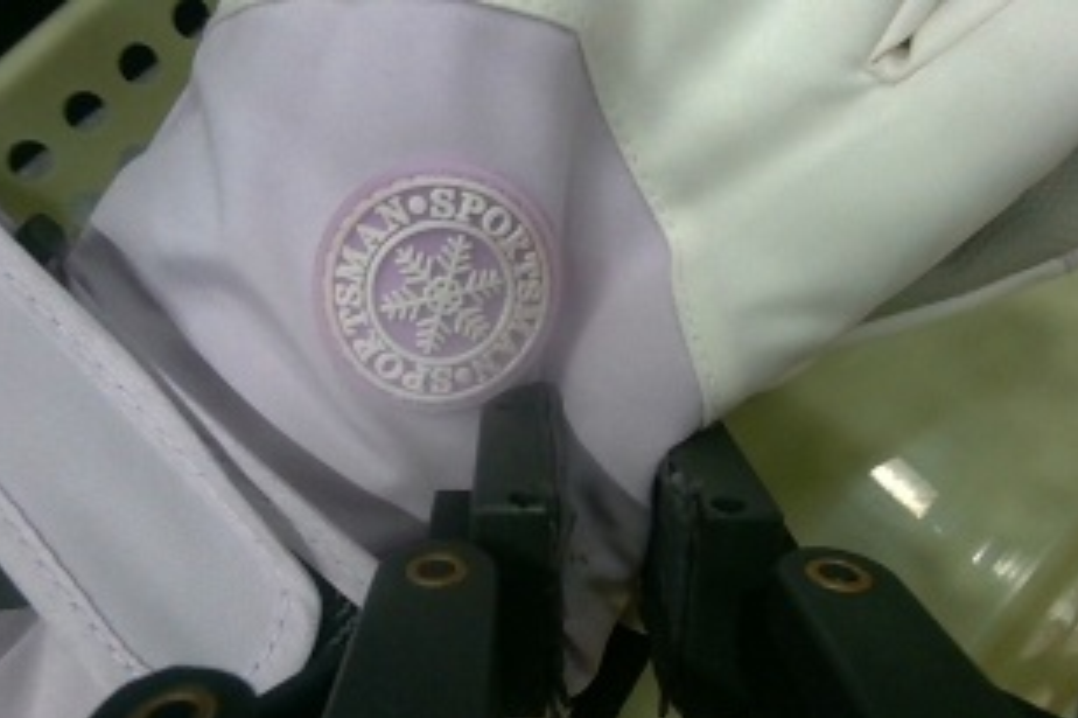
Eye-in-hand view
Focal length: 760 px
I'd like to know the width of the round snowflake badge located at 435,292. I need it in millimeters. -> 27 millimeters
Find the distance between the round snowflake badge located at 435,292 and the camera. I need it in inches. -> 3.5 inches
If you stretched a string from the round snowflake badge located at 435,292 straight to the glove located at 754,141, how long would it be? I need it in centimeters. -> 4.1 centimeters
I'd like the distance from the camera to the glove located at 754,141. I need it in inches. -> 3.5 inches
